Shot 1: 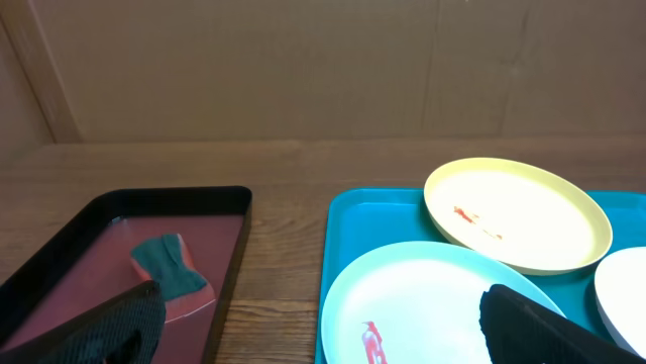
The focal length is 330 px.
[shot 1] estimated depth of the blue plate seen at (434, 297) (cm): 29
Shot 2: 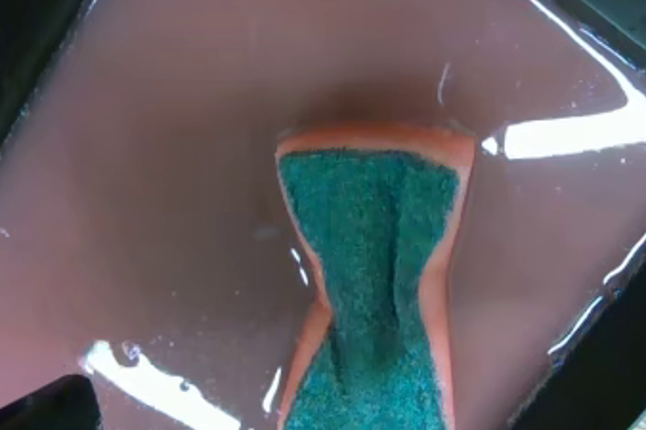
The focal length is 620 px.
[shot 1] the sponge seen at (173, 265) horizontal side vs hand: left
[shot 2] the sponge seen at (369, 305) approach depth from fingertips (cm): 6
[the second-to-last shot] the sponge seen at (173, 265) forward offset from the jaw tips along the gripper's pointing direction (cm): 16
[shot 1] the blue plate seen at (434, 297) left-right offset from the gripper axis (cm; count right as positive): 10
